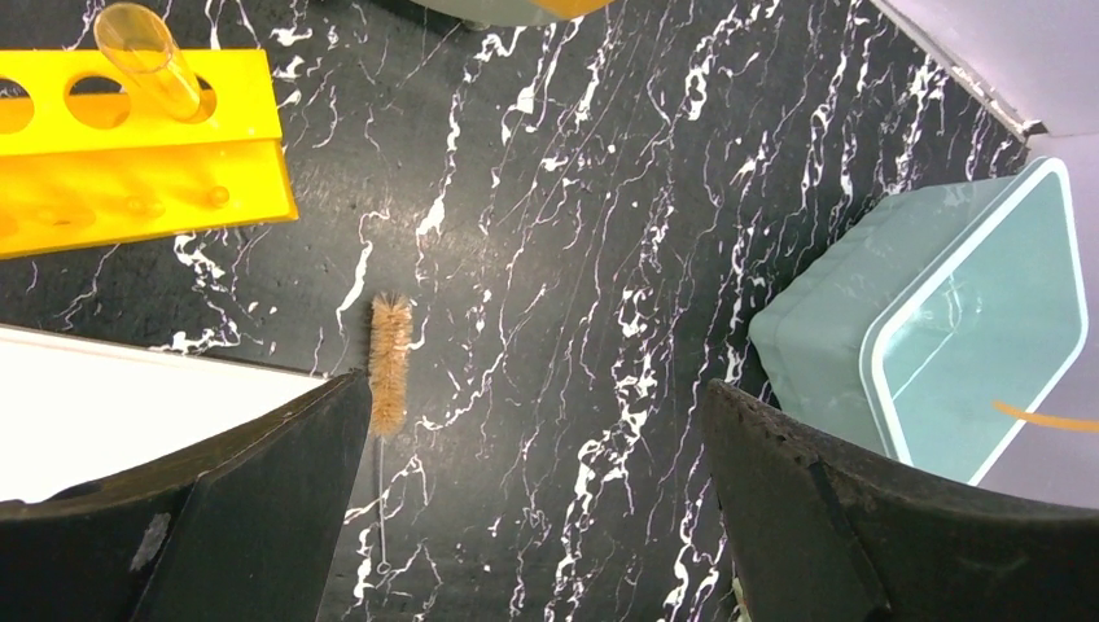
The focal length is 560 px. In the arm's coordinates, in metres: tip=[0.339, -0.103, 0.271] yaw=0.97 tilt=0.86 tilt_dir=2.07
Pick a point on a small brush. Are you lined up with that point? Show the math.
Small brush: at (390, 318)
Where the gripper would land if it went straight down: (358, 296)
Gap right in the picture ≈ 0.016 m
Gap up in the picture ≈ -0.012 m
Picture right, in the arm's axes = (cos(yaw), sin(yaw)) = (cos(0.97), sin(0.97)) = (0.565, 0.825)
Picture up, in the arm's axes = (-sin(yaw), cos(yaw)) = (-0.825, 0.565)
Move = gap right × picture right + gap up × picture up = 0.016 × (0.565, 0.825) + (-0.012) × (-0.825, 0.565) = (0.019, 0.006) m
Target = tip + move = (0.339, -0.103) + (0.019, 0.006) = (0.358, -0.097) m
Distance to move = √(0.019² + 0.006²) = 0.01992 m
Lined up (within 0.02 m)? 0.01992 < 0.02, so yes
